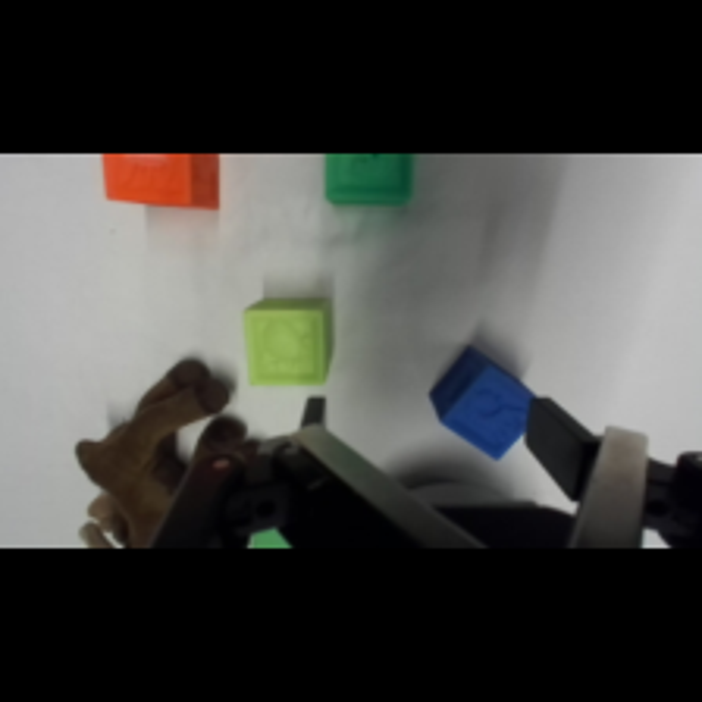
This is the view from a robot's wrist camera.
(1) If I'm looking through this camera, how far away is the green block near (371, 177) in inches? Return JSON.
Solution: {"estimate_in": 9.4}
(2) Give me the range from the camera to point (36, 277). (in inches) Return JSON.
Solution: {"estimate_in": 12.2}
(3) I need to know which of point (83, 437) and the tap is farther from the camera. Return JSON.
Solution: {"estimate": null}
(4) Find the yellow-green cube. Give the pixel, then the depth in inches. Return JSON.
Solution: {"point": [289, 340], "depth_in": 10.6}
(5) Work out how far point (437, 318) is from the camera's viewpoint. (in inches) Return JSON.
Solution: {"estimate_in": 12.2}
(6) Is the brown toy located more distant from the camera compared to point (314, 462)? Return JSON.
Solution: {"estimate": true}
(7) Find the red block. Give the pixel, then the depth in inches. Return JSON.
Solution: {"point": [161, 177], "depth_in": 9.5}
